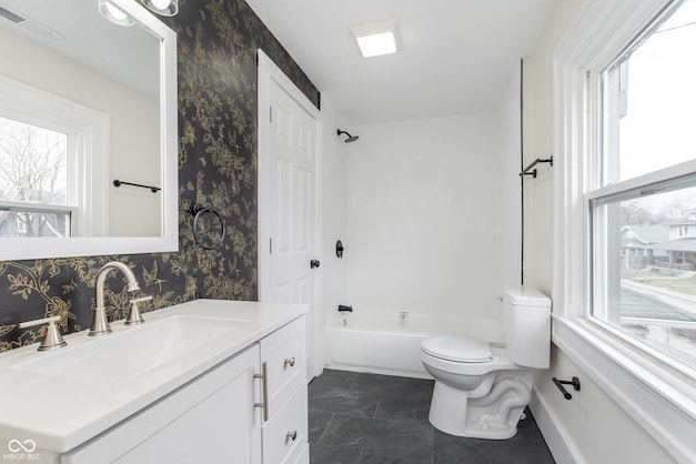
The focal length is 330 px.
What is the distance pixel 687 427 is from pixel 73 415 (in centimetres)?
124

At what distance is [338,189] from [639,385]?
2602 mm

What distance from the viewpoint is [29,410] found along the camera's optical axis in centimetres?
52

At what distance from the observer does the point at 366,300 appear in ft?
11.6

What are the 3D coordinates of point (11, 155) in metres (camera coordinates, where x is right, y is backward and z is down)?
(-0.82, -0.81, -0.18)

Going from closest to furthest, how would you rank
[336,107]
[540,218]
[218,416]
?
1. [218,416]
2. [540,218]
3. [336,107]

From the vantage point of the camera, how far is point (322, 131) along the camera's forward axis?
2.74 m

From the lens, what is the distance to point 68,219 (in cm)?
93

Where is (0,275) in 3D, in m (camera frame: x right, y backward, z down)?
(-0.81, -0.78, 0.10)

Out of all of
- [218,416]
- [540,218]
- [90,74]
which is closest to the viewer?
[218,416]

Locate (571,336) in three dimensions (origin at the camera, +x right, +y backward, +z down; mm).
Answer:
(986, -1472, 463)

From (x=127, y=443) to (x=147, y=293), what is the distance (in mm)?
692

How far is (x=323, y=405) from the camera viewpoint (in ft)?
7.21

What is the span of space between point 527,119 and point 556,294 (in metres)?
1.21

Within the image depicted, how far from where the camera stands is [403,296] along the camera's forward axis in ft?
11.3

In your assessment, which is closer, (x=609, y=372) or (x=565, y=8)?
(x=609, y=372)

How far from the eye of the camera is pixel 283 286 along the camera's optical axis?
2.13m

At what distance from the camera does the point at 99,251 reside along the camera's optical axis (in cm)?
99

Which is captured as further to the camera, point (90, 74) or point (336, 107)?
point (336, 107)

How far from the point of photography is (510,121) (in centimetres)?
262

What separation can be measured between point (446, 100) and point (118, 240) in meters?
2.76

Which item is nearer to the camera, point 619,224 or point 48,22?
point 48,22

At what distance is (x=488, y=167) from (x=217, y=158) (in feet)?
8.65
